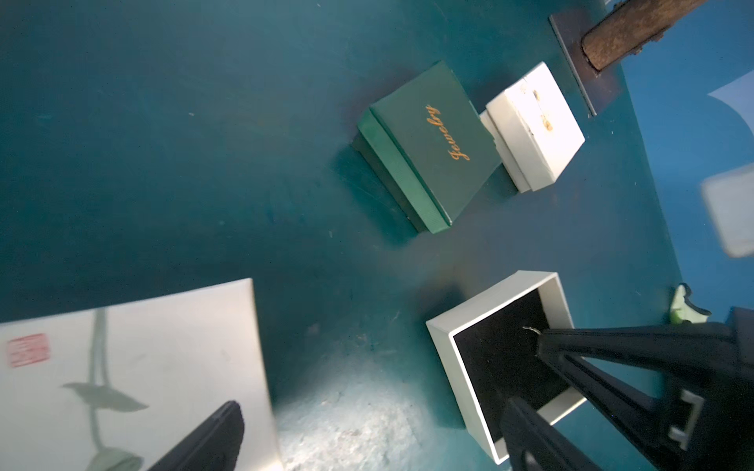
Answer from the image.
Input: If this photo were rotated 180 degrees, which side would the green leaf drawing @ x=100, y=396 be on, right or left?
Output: Right
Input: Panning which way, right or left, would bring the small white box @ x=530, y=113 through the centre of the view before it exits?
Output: Right
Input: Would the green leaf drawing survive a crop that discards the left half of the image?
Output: No
